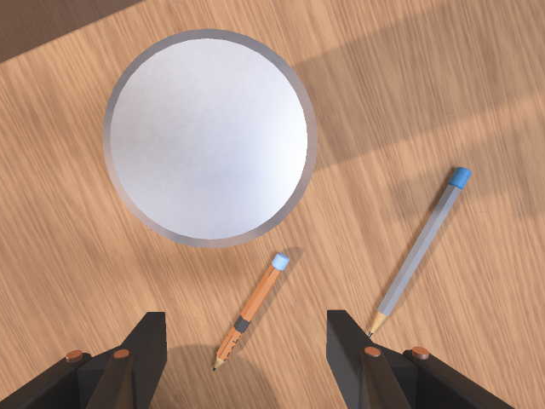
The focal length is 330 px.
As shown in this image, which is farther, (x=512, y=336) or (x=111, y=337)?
(x=512, y=336)

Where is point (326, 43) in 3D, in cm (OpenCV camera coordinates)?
(3.3, -10.2, 21.0)

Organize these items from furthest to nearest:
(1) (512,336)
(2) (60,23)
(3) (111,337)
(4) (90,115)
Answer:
(2) (60,23)
(1) (512,336)
(3) (111,337)
(4) (90,115)

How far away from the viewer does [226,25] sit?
0.203 meters

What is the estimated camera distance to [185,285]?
0.226 meters

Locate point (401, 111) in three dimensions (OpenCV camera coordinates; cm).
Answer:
(8.3, -6.1, 22.2)

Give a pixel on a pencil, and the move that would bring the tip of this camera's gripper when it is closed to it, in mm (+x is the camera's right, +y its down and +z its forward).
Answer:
(251,308), offset (-3, 15, 84)

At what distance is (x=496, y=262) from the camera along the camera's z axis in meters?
0.244

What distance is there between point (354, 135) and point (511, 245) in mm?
135

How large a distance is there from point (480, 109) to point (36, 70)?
288 mm

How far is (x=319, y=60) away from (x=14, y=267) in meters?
0.251

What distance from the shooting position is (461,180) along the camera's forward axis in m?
0.223

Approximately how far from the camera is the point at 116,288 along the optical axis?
8.74 inches

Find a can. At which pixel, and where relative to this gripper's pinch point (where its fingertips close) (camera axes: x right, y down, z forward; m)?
(209, 138), offset (-0.007, -0.076, -0.046)

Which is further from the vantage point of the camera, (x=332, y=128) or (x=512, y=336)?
(x=512, y=336)

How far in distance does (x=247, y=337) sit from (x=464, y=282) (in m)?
0.159

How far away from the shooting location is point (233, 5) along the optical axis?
7.94 inches

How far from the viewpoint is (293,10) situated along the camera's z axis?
8.09 inches

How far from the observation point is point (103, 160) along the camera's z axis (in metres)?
0.208
